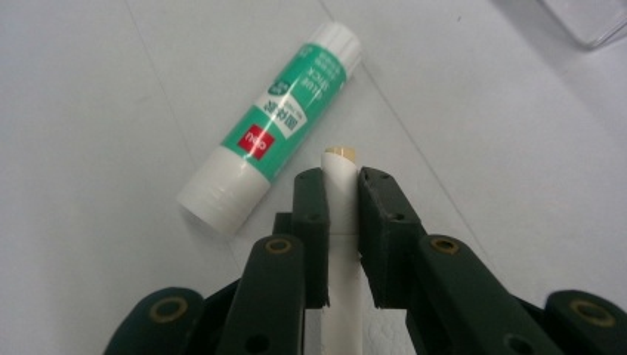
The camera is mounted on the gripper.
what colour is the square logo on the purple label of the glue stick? red, but the label is green, not purple
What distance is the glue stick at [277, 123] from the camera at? That's 4.7 inches.
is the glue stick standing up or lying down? lying on its side
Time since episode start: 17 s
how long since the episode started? 17 s
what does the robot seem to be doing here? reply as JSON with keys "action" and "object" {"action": "gripping", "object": "slim white cylinder with a tan tip"}
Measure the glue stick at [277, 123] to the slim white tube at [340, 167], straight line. I get 1.5 inches.
